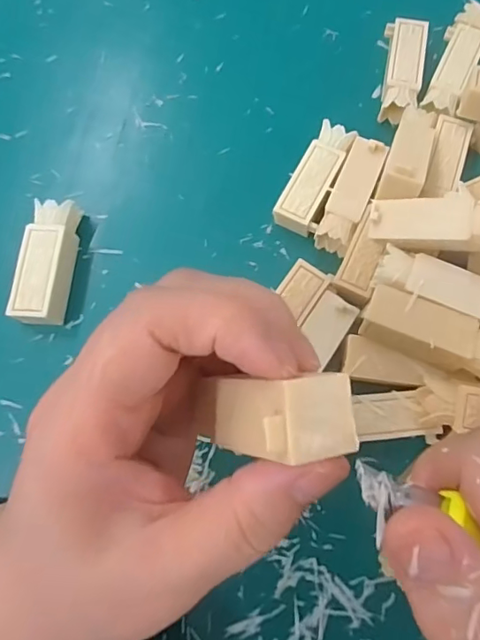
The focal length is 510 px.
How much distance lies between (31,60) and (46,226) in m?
0.122

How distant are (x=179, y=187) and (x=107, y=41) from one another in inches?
4.35

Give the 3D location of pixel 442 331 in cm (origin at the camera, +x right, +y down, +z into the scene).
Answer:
(8.7, 0.4, 21.5)

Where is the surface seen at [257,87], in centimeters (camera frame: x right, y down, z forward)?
(1.0, -13.9, 29.1)

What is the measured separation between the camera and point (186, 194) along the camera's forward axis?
0.930 feet

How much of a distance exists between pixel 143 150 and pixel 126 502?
208 mm

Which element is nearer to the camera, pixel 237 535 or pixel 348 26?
pixel 237 535

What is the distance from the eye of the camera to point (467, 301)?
8.60 inches

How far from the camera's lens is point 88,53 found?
0.305m

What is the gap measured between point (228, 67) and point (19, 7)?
0.461 feet

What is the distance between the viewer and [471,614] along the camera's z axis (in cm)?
12.3

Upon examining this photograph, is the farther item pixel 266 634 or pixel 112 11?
pixel 112 11

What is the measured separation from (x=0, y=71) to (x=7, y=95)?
17 millimetres

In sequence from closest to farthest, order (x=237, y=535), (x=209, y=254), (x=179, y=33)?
(x=237, y=535) → (x=209, y=254) → (x=179, y=33)

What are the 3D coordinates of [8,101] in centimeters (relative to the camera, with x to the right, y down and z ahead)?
(-13.6, -13.0, 30.5)

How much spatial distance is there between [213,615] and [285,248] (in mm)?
168

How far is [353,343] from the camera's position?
23.6 cm

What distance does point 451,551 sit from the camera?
123 mm

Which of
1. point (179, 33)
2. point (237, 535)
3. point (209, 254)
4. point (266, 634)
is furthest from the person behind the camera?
point (179, 33)

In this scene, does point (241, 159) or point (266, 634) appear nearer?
point (266, 634)

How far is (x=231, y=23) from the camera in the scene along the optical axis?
30.1cm

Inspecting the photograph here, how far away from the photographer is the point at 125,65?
0.301 m

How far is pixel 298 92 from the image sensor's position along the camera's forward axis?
290 mm
